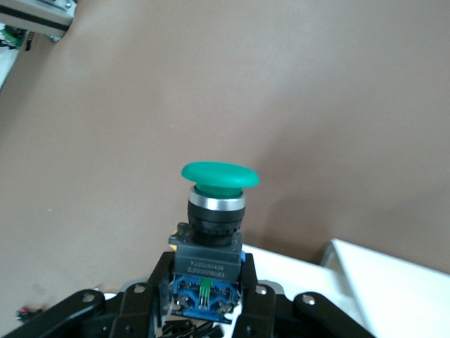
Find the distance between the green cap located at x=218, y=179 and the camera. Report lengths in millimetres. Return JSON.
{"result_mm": 131}
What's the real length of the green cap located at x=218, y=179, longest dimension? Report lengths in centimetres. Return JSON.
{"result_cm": 3.7}
